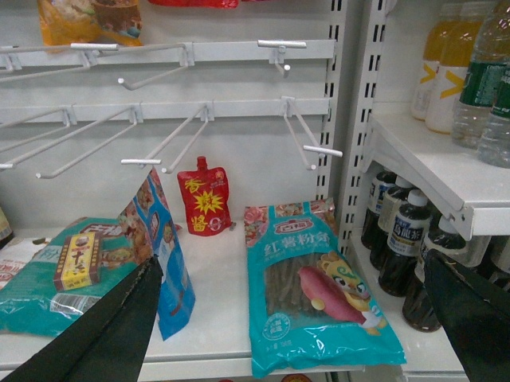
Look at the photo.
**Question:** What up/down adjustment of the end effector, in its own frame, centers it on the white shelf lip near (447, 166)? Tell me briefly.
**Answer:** It's 105 millimetres down in the gripper's frame.

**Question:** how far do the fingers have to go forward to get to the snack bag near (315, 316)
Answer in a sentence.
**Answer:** Only counting the approach direction, the snack bag near (315, 316) is forward of the fingertip plane by 233 millimetres.

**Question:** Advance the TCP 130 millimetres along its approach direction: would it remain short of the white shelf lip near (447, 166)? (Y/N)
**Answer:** Y

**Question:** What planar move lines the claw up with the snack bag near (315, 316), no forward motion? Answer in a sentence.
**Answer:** For the TCP to aim directly at the snack bag near (315, 316), the required in-plane correction is 71 millimetres to the right and 307 millimetres down.

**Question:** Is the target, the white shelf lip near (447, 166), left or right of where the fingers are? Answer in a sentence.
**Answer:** Relative to the end effector, the white shelf lip near (447, 166) falls on the right.

